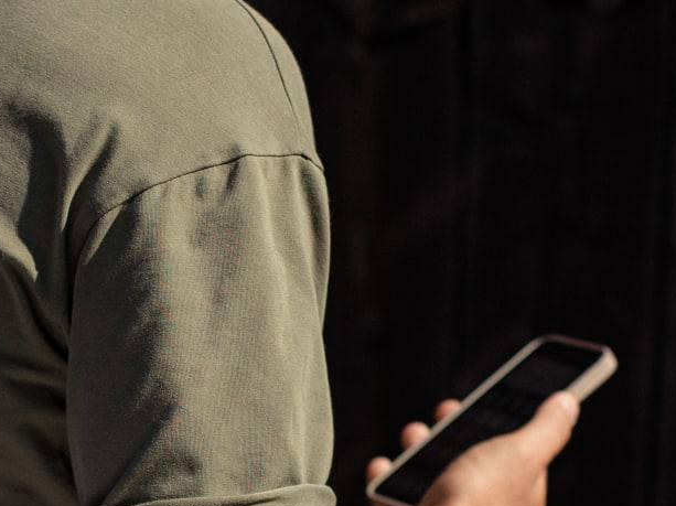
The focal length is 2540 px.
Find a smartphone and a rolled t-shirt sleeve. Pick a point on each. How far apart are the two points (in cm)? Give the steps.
Smartphone: at (495, 411), depth ≈ 139.4 cm
Rolled t-shirt sleeve: at (203, 359), depth ≈ 104.4 cm
Gap in the image plane ≈ 16.9 cm
Depth gap = 139.4 - 104.4 = 35.0 cm
Total distance = sqrt(gap in the image plane^2 + depth gap^2) = sqrt(16.9^2 + 35.0^2) = 38.9 cm
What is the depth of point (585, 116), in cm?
185.5
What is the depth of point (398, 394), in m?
1.875
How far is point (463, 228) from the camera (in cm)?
185.6
